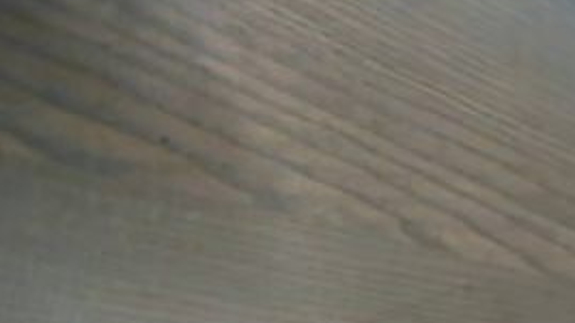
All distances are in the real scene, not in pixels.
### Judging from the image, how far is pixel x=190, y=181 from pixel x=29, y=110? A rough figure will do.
Looks like 0.06 metres.

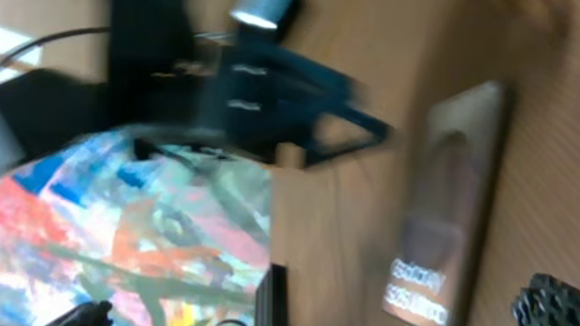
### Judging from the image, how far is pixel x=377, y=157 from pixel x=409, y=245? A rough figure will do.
Looks like 0.13 metres.

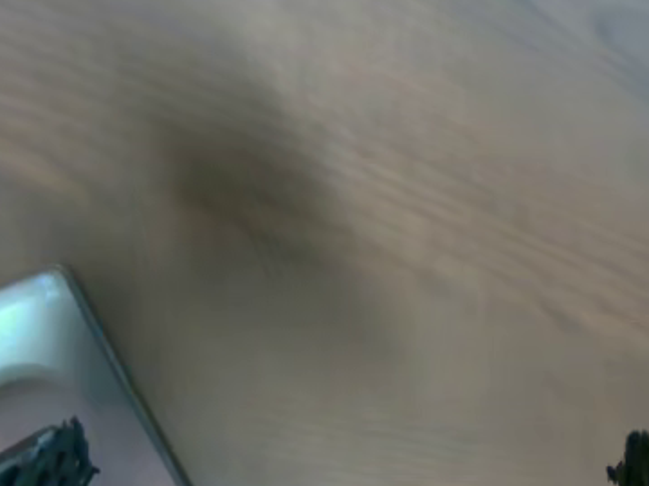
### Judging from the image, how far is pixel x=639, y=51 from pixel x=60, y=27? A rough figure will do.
Looks like 0.41 metres.

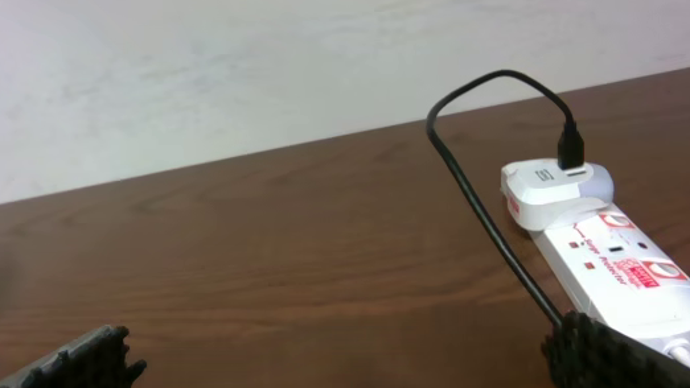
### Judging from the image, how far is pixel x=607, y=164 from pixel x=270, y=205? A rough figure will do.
Looks like 0.35 metres.

